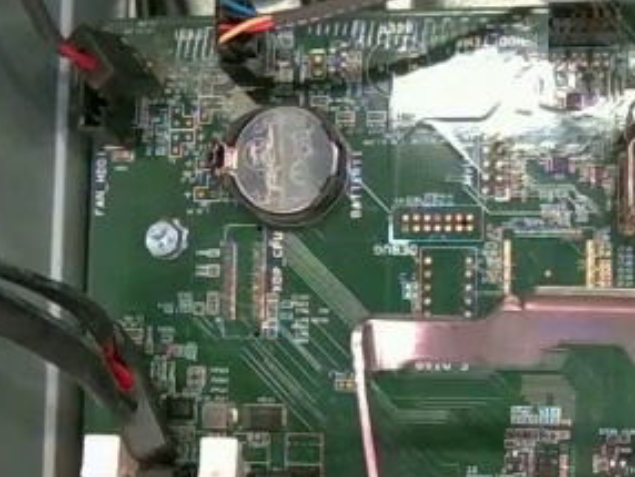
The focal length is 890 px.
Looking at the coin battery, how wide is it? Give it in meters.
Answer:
0.024
